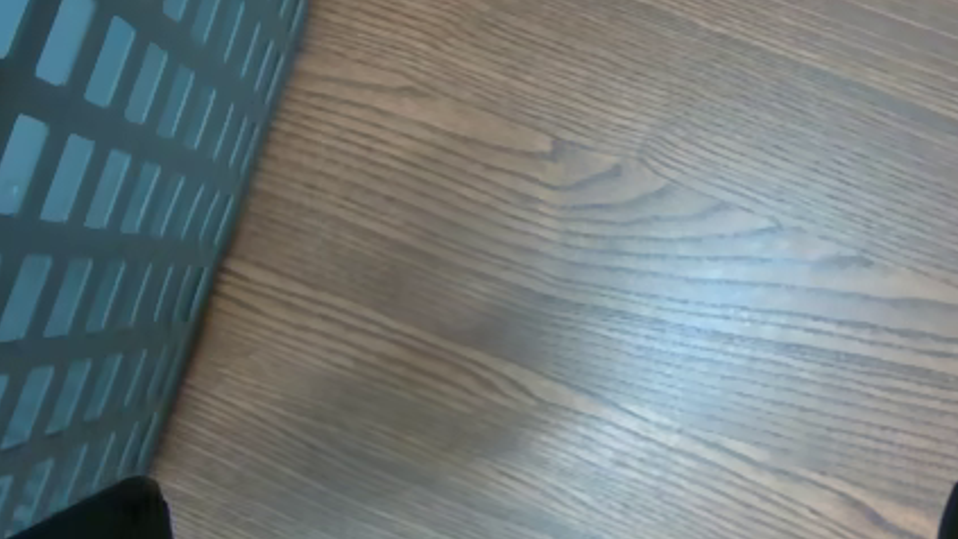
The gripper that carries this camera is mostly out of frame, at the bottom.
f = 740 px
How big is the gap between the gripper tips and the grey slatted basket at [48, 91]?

7.0in.

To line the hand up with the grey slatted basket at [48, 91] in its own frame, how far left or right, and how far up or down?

5.1in left, then 1.1in up.

